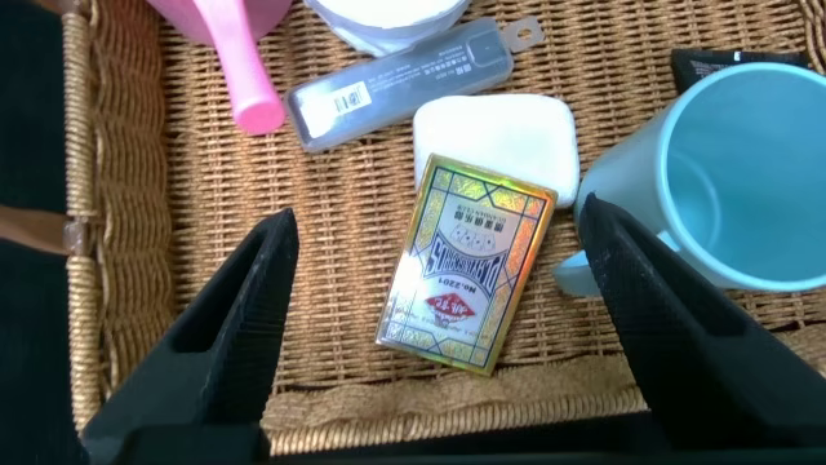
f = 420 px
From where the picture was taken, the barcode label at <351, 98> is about 22.8 cm away.
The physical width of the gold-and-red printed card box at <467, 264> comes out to 6.3 cm.
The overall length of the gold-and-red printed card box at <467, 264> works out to 10.0 cm.
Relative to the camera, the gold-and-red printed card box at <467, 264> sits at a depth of 21.1 cm.
